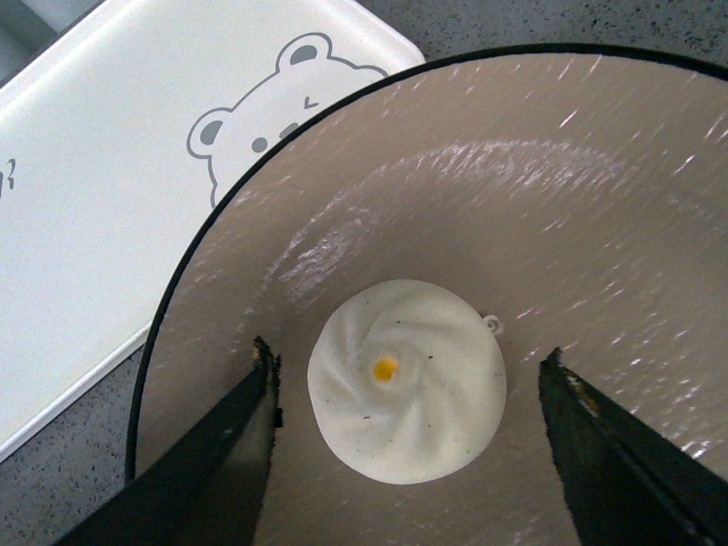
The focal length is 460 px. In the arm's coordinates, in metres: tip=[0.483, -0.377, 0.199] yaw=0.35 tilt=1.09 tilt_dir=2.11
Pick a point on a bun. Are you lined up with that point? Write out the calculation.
Bun: pixel (407, 382)
Going straight down, the gripper lands at: (421, 397)
Offset right in the picture ≈ -0.004 m
Offset up in the picture ≈ 0.005 m
Picture right, in the arm's axes = (cos(yaw), sin(yaw)) = (cos(0.35), sin(0.35)) = (0.939, 0.343)
Picture up, in the arm's axes = (-sin(yaw), cos(yaw)) = (-0.343, 0.939)
Move = offset right × picture right + offset up × picture up = -0.004 × (0.939, 0.343) + 0.005 × (-0.343, 0.939) = (-0.005, 0.003) m
New position = tip + move = (0.483, -0.377) + (-0.005, 0.003) = (0.478, -0.374) m
Length of the move = √((-0.005)² + 0.003²) = 0.006 m
Lined up (within 0.02 m)? 0.006 < 0.02, so yes
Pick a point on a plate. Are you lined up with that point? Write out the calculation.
Plate: pixel (569, 205)
Going straight down, the gripper lands at: (421, 397)
Offset right in the picture ≈ 0.049 m
Offset up in the picture ≈ 0.062 m
Picture right, in the arm's axes = (cos(yaw), sin(yaw)) = (cos(0.35), sin(0.35)) = (0.939, 0.343)
Picture up, in the arm's axes = (-sin(yaw), cos(yaw)) = (-0.343, 0.939)
Move = offset right × picture right + offset up × picture up = 0.049 × (0.939, 0.343) + 0.062 × (-0.343, 0.939) = (0.025, 0.075) m
New position = tip + move = (0.483, -0.377) + (0.025, 0.075) = (0.508, -0.302) m
Length of the move = √(0.025² + 0.075²) = 0.079 m
Lined up (within 0.02 m)? 0.079 ≥ 0.02, so no
